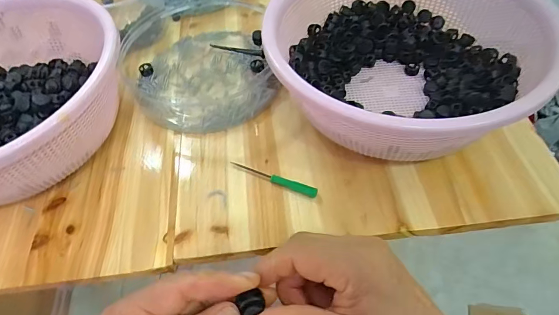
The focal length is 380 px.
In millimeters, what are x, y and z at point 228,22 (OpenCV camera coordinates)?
(-76, -203, 570)

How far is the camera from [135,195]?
0.398 m

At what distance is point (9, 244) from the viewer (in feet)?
1.230

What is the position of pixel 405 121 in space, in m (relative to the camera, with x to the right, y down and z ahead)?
(0.107, -0.031, 0.323)

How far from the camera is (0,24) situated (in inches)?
23.14

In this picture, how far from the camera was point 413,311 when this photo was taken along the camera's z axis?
20.0 centimetres

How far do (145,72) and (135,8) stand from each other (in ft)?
0.574

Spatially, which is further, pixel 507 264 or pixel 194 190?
pixel 507 264

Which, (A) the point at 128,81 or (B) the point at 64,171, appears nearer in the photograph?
(B) the point at 64,171

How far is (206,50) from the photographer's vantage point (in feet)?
1.726

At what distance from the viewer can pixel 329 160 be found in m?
0.401

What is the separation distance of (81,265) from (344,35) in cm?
38.2

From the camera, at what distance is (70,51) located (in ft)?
1.803

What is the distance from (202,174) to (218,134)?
5.6 cm

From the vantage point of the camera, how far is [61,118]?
327mm

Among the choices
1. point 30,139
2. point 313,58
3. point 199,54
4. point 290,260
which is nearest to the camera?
point 290,260

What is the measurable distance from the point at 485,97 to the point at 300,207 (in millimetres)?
214

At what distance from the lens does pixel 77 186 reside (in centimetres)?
41.0

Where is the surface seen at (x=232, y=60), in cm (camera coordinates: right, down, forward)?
(-6.2, -12.8, 50.1)

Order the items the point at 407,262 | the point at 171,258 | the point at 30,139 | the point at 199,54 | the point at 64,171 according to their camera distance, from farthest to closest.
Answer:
the point at 407,262 > the point at 199,54 > the point at 64,171 > the point at 171,258 > the point at 30,139

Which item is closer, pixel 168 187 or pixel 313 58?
pixel 168 187

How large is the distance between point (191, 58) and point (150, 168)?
0.180m

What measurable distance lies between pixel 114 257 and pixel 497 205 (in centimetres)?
36.5
